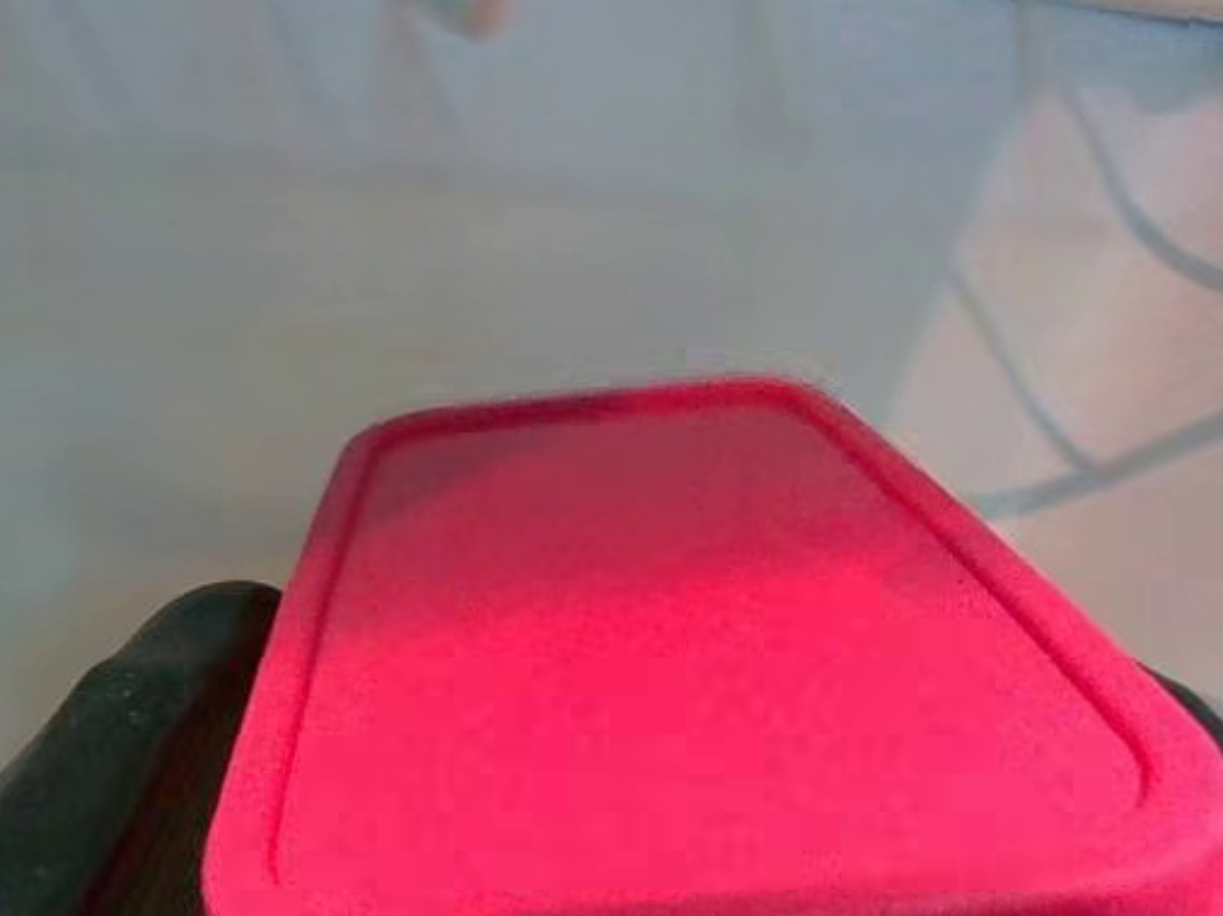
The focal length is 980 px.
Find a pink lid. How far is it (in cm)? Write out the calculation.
Pixel: (673, 740)
Opposite edges: (228, 776), (1140, 669)
Size in the image = √((1140 − 228)² + (776 − 669)²) = 918 px
Real size ≈ 5.9 cm
Depth = focal length × real size / size in the image = 980 × 5.9 / 918 = 6.3 cm
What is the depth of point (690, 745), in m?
0.062
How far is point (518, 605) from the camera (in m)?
0.073
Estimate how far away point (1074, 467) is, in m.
0.233
